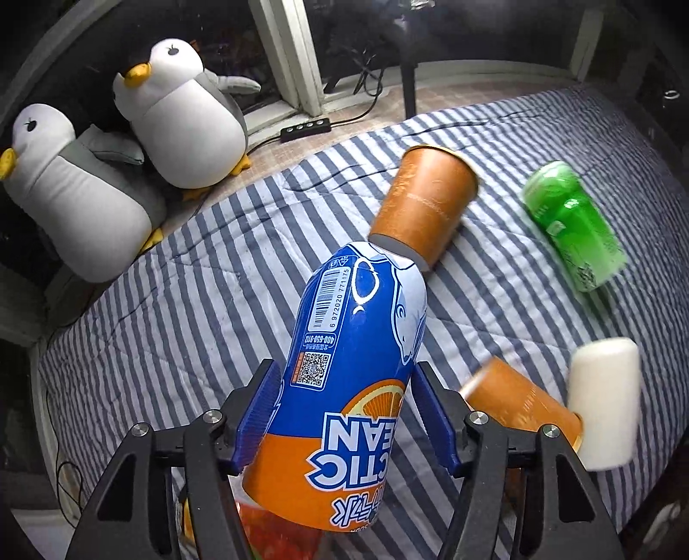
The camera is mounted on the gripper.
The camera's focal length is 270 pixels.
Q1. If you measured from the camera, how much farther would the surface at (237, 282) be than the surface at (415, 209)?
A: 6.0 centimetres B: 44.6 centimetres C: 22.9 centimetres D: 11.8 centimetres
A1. A

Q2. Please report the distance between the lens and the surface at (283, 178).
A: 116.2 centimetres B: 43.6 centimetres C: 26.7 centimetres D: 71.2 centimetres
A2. C

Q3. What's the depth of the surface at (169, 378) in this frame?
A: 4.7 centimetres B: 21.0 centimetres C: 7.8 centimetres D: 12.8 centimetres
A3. B

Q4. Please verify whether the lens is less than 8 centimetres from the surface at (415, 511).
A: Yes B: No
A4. B

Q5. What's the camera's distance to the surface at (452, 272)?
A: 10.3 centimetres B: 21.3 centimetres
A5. B

